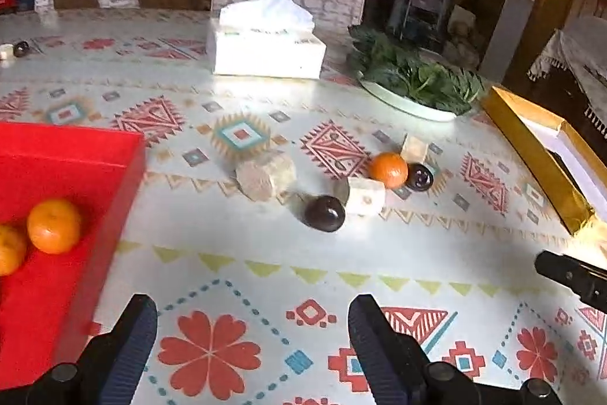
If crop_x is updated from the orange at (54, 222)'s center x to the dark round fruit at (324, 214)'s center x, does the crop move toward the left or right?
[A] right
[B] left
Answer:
A
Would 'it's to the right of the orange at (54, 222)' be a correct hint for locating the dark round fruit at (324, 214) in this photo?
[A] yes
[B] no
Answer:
A
